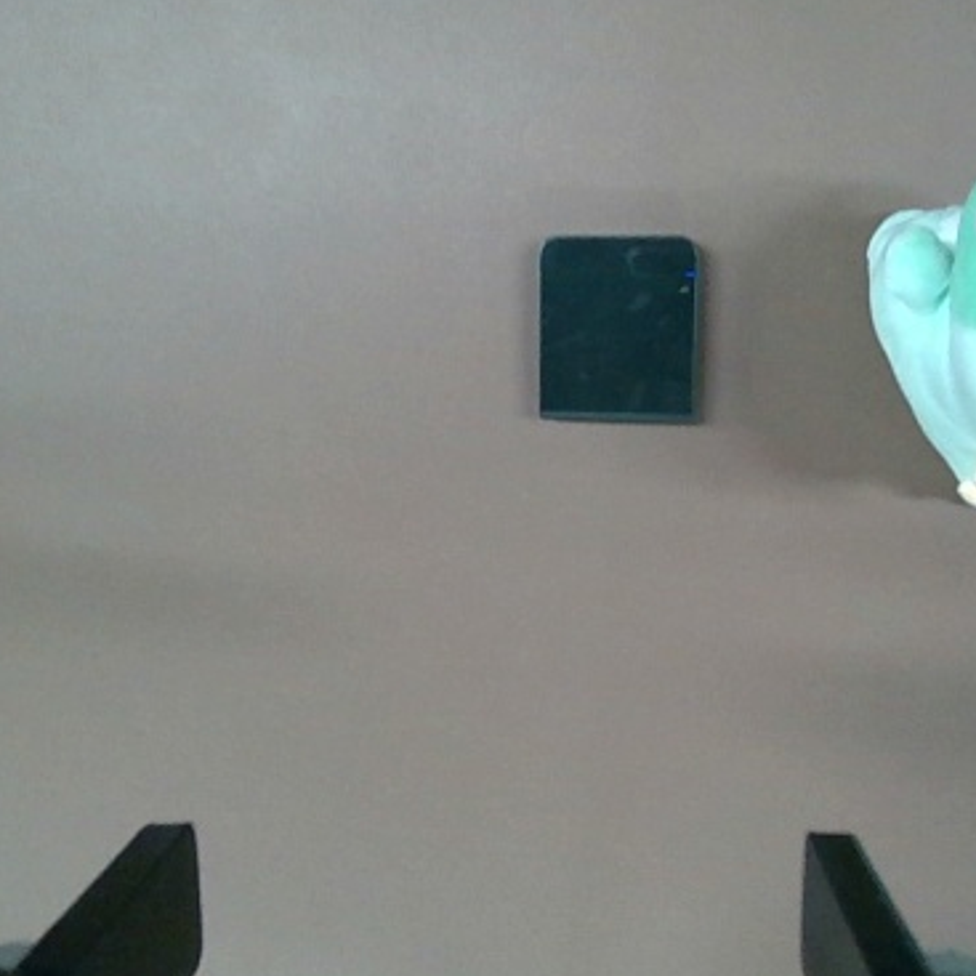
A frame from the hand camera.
1. how far the black phone from gripper fingers
Give it in cm. Answer in a sentence.
I'd put it at 34.0 centimeters.
